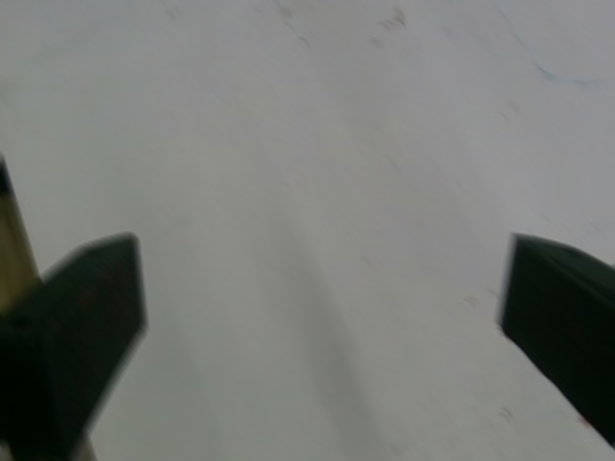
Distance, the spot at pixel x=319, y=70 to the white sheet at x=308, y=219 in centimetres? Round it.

9

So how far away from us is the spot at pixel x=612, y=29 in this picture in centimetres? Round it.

25

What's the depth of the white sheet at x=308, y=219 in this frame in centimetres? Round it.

22

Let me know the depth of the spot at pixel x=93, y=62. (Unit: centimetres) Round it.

24

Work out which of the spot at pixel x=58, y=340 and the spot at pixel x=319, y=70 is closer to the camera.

spot at pixel x=58, y=340

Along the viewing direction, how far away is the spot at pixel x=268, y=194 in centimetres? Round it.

23

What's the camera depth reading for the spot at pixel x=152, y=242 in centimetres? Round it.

22

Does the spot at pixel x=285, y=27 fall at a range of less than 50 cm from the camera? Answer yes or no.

yes

